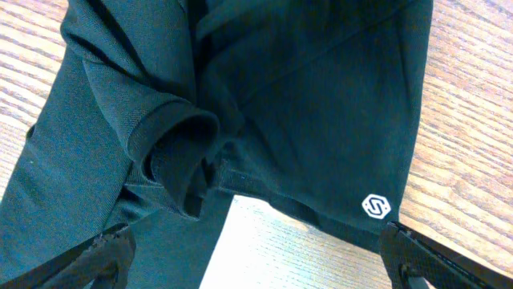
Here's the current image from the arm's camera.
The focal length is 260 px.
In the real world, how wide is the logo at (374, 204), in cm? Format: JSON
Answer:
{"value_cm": 1.9}
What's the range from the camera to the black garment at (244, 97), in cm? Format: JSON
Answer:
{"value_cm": 17.6}
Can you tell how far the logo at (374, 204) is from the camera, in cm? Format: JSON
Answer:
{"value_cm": 18.9}
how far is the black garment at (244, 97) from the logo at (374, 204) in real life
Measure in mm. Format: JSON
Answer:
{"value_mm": 121}
